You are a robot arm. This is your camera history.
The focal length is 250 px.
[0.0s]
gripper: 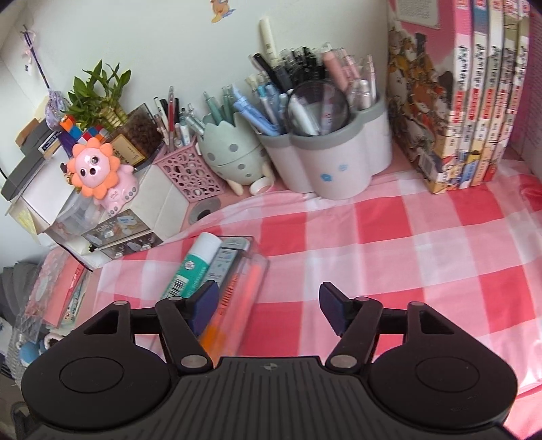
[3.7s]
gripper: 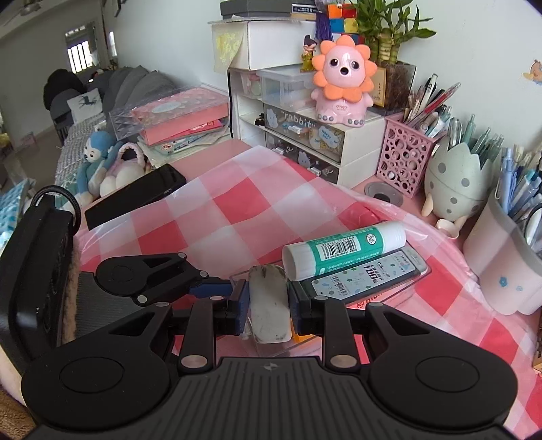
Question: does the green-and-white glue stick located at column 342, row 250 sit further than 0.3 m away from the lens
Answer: No

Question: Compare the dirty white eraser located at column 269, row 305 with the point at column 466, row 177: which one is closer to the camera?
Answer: Looks like the dirty white eraser located at column 269, row 305.

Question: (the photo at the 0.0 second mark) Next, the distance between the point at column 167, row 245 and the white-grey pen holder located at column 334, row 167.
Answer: Straight line: 0.234 m.

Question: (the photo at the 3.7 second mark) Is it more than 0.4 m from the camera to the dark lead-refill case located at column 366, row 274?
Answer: No

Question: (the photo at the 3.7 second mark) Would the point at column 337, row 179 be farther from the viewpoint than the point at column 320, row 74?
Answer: Yes

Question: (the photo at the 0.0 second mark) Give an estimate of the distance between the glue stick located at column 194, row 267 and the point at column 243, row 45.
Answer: Best guess: 0.276 m.

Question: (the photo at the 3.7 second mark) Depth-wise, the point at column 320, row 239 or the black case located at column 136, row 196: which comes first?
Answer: Should be the point at column 320, row 239.

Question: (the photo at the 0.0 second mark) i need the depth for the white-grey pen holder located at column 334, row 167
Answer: It's 0.239 m away.

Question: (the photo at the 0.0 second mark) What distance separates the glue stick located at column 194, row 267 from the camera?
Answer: Its depth is about 0.228 m.

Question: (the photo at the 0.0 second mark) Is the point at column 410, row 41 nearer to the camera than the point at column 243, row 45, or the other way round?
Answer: Looks like the point at column 410, row 41.

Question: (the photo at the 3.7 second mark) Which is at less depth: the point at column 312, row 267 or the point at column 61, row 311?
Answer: The point at column 61, row 311, by the look of it.

